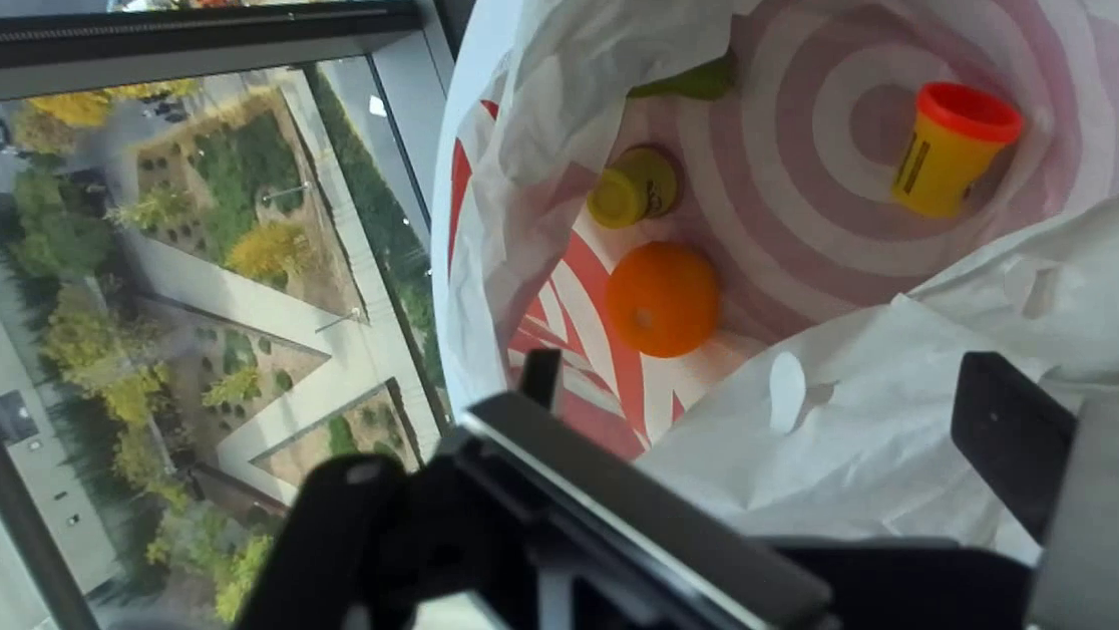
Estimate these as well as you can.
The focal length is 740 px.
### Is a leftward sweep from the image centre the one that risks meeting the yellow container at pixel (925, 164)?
no

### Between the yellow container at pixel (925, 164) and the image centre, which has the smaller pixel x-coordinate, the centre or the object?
the centre

